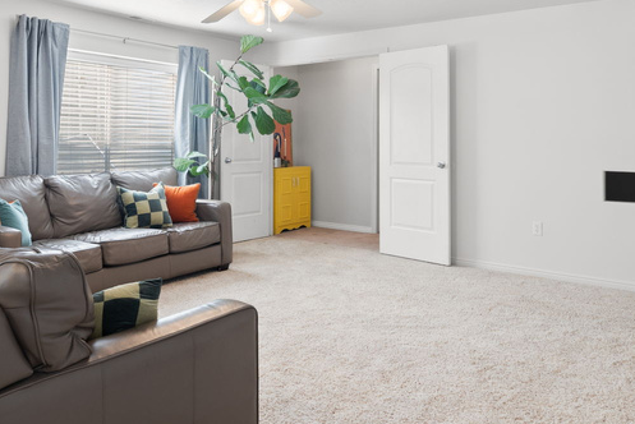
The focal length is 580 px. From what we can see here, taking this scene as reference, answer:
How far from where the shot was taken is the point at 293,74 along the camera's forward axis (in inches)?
307

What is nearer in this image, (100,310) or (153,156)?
(100,310)

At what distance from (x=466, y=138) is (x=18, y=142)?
397 centimetres

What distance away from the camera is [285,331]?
3.65 m

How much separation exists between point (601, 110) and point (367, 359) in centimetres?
307

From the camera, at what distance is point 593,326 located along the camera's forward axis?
3966mm

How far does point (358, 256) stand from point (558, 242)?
1.83 m

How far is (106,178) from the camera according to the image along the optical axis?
5.01 m

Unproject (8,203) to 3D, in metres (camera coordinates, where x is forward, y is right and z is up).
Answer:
(4.00, -2.23, 0.06)

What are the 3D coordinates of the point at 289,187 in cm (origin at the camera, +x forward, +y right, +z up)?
(743, -38, 35)

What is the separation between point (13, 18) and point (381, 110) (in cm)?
354

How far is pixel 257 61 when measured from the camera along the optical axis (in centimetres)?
667

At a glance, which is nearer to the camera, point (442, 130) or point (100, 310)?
point (100, 310)

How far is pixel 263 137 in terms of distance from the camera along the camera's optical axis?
6.78 metres

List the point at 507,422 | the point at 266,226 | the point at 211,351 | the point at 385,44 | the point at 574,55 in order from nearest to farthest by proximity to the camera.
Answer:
the point at 211,351 < the point at 507,422 < the point at 574,55 < the point at 385,44 < the point at 266,226

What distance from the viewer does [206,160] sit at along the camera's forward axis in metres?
6.11

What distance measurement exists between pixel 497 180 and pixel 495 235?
1.64 feet

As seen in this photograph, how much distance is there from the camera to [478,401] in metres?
2.82

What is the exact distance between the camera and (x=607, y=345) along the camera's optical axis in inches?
143

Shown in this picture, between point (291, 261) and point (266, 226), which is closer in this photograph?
point (291, 261)

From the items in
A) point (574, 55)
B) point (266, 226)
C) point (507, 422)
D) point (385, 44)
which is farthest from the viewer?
point (266, 226)

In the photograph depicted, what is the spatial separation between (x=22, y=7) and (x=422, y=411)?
166 inches

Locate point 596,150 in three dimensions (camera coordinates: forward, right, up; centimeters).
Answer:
(494, 226, 54)
